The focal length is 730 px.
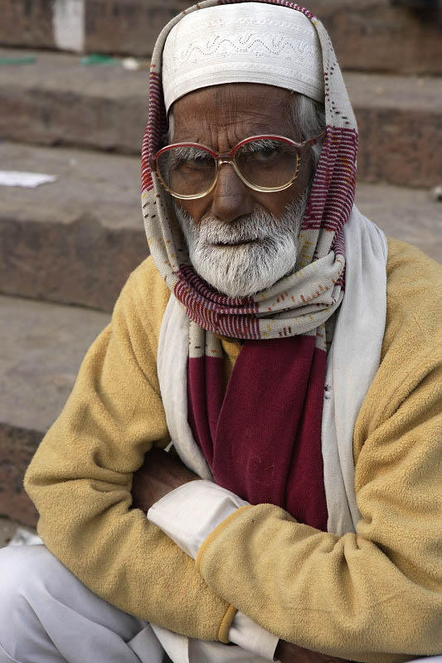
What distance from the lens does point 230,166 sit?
172 centimetres

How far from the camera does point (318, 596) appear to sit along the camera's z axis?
154 centimetres

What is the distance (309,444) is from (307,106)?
819 millimetres

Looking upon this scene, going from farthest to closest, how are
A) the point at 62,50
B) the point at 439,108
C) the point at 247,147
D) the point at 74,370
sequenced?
the point at 62,50, the point at 439,108, the point at 74,370, the point at 247,147

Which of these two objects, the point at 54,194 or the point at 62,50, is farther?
the point at 62,50

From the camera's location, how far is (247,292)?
5.67 ft

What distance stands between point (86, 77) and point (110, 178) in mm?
989

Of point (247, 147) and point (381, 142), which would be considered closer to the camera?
point (247, 147)

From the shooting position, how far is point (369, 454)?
5.33 ft

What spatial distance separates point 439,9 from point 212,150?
9.93 feet

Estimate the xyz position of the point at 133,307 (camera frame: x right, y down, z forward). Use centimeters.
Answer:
(-25, -7, 205)

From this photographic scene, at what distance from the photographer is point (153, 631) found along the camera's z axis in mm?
1935

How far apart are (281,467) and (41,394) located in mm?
1359

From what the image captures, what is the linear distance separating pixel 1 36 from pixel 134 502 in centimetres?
433

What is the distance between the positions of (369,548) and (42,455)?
90cm

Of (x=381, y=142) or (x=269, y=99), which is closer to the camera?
(x=269, y=99)

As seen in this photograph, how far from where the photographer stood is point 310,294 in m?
1.68

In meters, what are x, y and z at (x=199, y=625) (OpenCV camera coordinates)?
(-0.05, 0.70, 1.73)

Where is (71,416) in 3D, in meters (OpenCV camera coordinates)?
(-0.40, 0.23, 1.94)

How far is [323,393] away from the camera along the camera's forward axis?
5.72 ft

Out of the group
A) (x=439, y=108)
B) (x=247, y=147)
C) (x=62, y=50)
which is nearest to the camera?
(x=247, y=147)

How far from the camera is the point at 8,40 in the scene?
521 cm

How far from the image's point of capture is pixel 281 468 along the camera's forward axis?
179 cm
